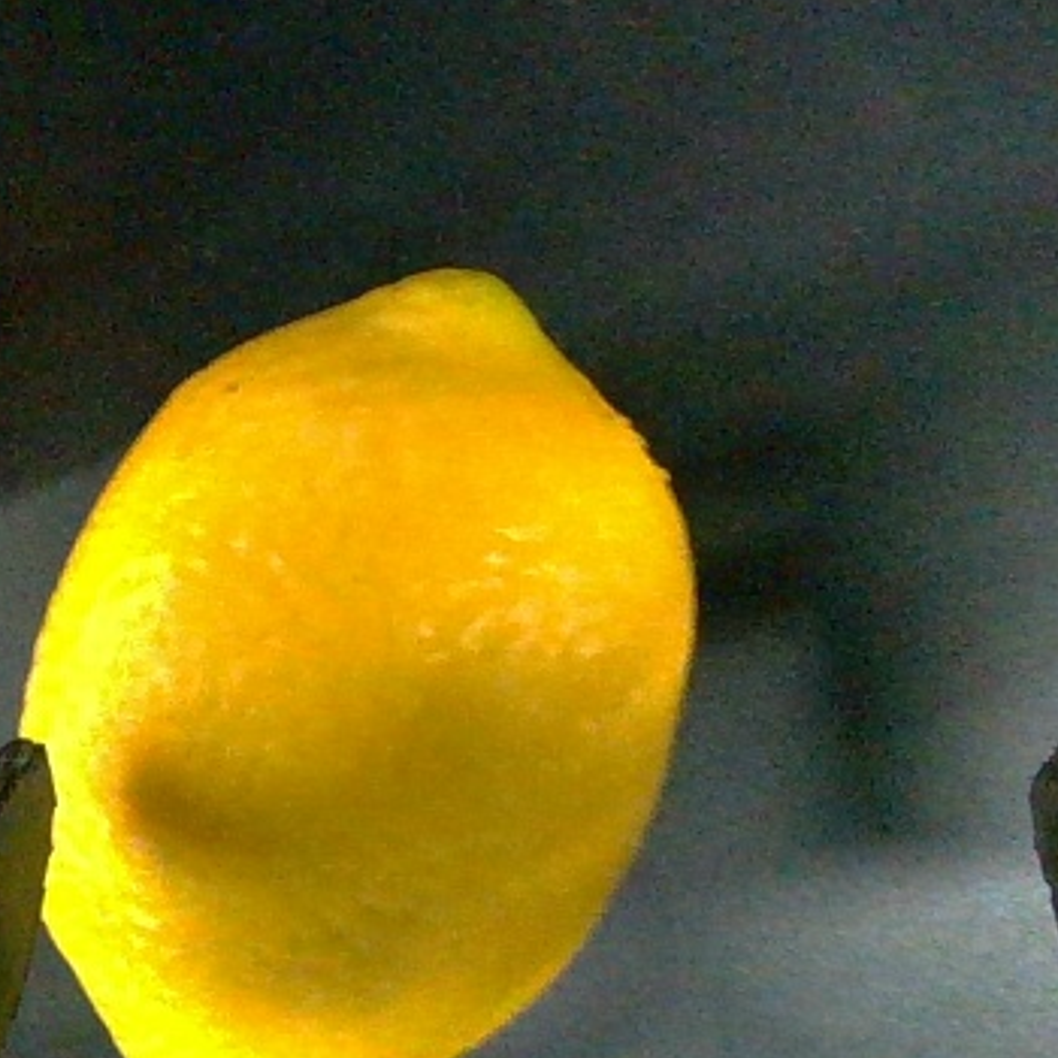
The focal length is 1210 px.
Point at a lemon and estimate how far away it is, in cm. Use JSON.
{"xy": [364, 654], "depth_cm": 9.8}
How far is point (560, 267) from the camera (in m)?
0.155
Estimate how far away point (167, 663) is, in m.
0.102
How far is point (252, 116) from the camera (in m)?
0.162
